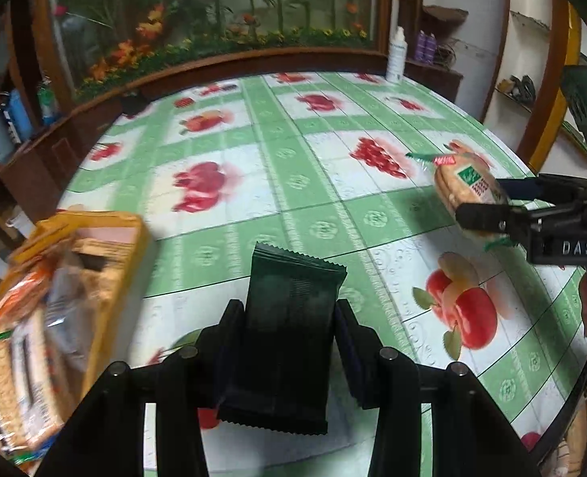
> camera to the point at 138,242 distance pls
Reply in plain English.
Measured from the camera, the point at 138,242 is 6.1 inches away.
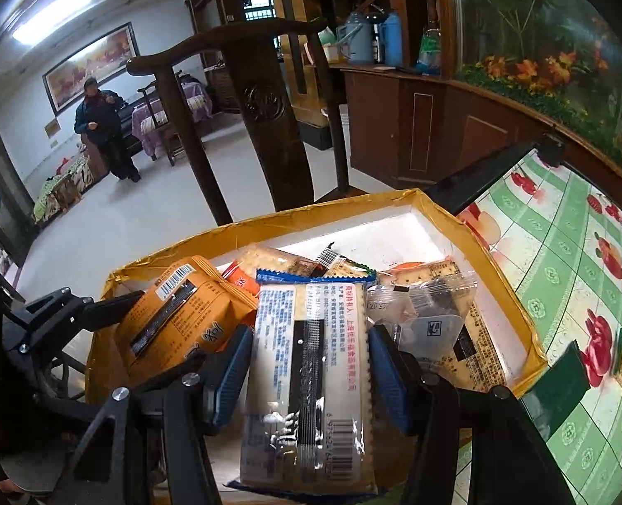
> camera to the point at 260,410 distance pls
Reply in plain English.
Measured from the camera, the point at 260,410 is 3.4 inches away.
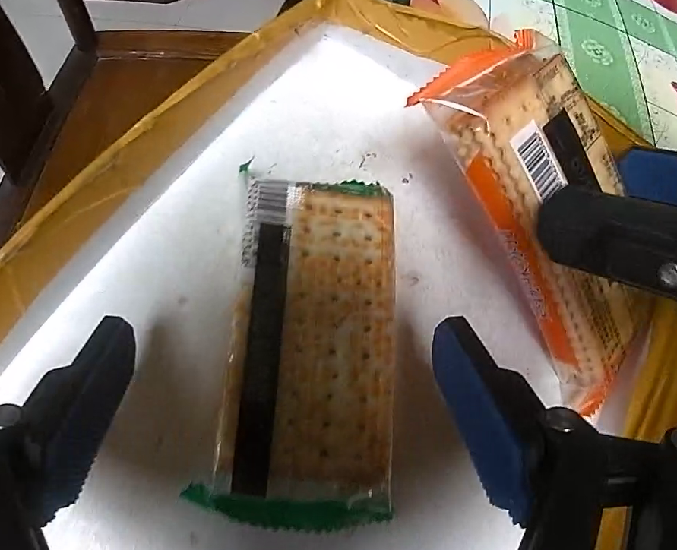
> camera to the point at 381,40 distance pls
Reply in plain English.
Measured from the camera, the point at 381,40 is 6.8 inches away.
